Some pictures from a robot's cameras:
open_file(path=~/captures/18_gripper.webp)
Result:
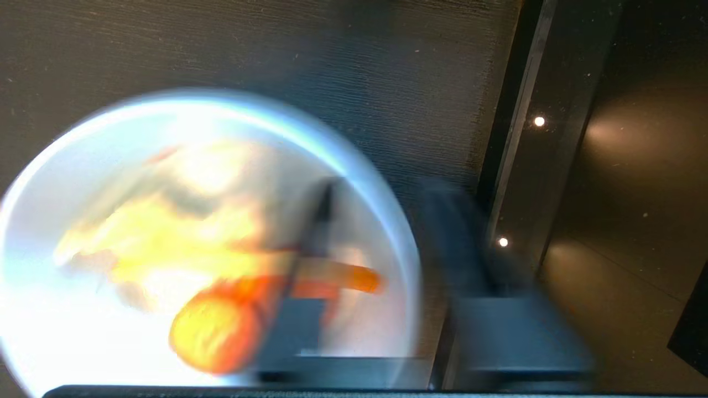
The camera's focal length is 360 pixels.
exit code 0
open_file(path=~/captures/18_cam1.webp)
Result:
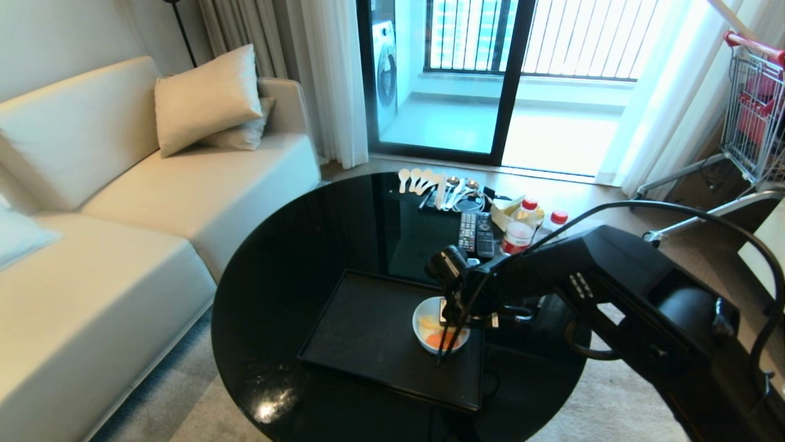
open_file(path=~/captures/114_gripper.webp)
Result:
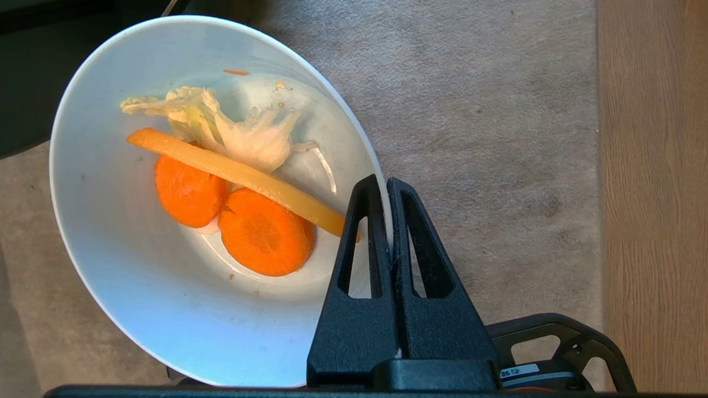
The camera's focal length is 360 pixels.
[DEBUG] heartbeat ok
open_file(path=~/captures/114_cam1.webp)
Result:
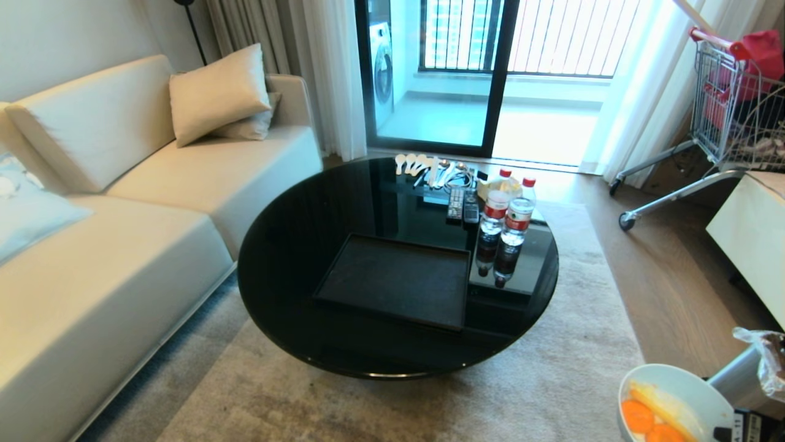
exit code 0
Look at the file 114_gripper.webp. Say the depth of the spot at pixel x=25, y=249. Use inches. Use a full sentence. Looking through the camera, the spot at pixel x=25, y=249 is about 37.6in away.
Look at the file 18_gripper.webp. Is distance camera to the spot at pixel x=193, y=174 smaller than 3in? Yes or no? no
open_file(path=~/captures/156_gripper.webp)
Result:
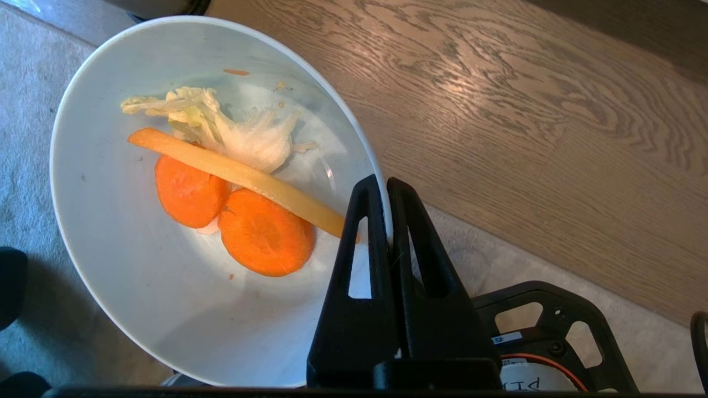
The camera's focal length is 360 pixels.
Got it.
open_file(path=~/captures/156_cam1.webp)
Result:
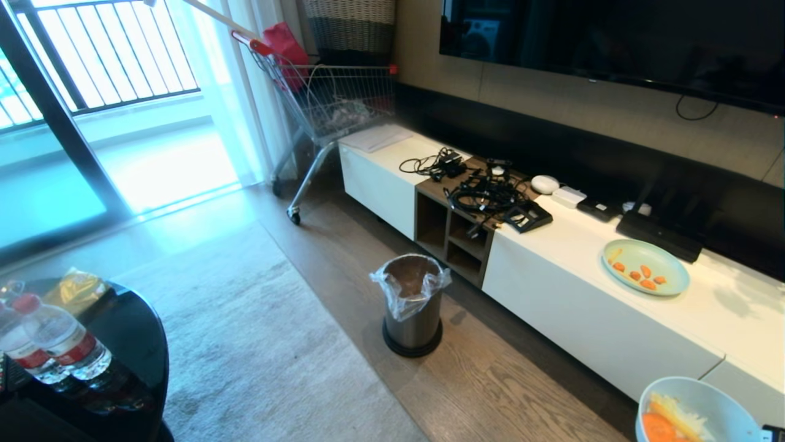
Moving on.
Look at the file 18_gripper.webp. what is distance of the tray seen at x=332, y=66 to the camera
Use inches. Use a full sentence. The image puts the tray seen at x=332, y=66 at a depth of 5.4in.
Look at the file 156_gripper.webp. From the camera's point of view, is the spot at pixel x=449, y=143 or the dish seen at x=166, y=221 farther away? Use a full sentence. Of the dish seen at x=166, y=221 and the spot at pixel x=449, y=143, the more remote from the camera is the spot at pixel x=449, y=143.
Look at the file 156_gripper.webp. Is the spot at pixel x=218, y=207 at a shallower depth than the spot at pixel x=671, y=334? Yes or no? yes
